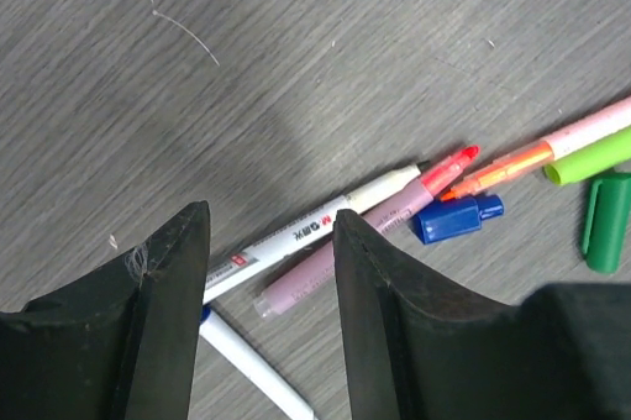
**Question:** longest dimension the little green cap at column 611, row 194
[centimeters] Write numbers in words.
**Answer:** Four centimetres.

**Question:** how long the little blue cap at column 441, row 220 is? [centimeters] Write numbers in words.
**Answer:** Three centimetres.

